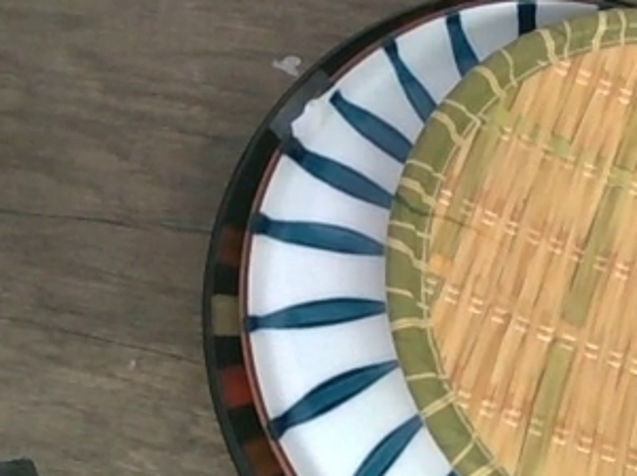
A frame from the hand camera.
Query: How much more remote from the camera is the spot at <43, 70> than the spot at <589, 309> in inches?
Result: 2.3 inches
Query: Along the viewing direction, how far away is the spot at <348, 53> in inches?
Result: 10.6 inches
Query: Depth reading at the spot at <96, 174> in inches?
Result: 11.4 inches
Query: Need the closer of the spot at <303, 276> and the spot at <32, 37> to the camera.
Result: The spot at <303, 276>
